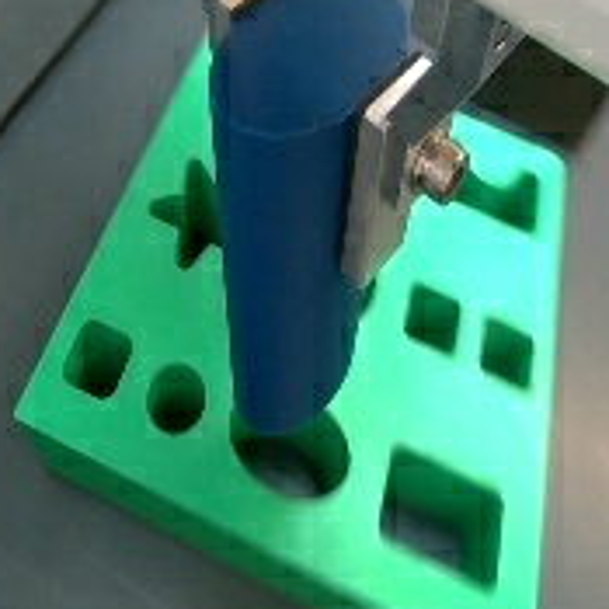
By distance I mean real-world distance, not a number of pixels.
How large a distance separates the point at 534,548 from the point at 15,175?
0.336 m

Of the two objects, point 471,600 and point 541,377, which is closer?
point 471,600

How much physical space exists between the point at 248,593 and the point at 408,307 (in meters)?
0.138

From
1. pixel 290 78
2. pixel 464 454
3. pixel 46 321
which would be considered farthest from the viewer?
pixel 46 321

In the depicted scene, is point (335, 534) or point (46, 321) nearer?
point (335, 534)

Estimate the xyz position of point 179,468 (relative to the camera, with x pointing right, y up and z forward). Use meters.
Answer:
(-0.054, -0.053, 0.232)

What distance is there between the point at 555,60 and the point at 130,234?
0.299m

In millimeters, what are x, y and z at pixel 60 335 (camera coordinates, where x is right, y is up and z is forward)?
(-114, -11, 248)

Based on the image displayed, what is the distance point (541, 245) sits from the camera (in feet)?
1.016

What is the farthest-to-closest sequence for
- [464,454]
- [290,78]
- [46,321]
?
1. [46,321]
2. [464,454]
3. [290,78]

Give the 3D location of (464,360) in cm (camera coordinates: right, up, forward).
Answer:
(7.9, -2.1, 27.4)

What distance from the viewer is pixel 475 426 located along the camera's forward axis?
0.260 meters

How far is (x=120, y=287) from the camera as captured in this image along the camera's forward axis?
0.864 ft

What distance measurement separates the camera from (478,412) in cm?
26.3

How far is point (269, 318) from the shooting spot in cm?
14.8

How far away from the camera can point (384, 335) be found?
273mm

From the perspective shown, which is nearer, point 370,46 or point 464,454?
point 370,46

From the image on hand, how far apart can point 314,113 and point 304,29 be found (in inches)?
0.94

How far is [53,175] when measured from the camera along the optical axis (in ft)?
1.136

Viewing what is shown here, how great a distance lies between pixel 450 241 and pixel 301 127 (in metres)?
0.211

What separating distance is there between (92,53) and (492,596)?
0.369 meters

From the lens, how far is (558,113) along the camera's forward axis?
0.404 meters

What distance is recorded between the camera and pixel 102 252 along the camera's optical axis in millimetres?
270
